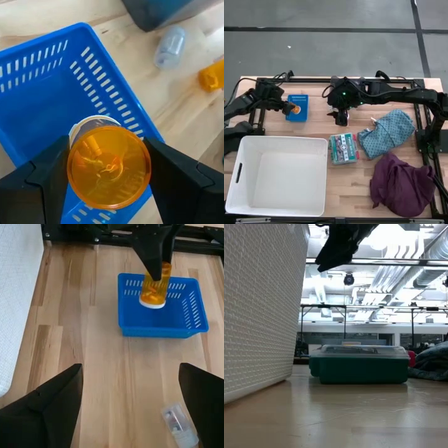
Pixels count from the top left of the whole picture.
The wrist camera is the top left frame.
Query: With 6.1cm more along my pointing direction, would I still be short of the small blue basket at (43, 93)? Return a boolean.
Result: True
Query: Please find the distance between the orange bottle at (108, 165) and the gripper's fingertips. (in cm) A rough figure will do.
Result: 2cm.
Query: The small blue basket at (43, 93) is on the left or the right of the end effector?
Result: Left.
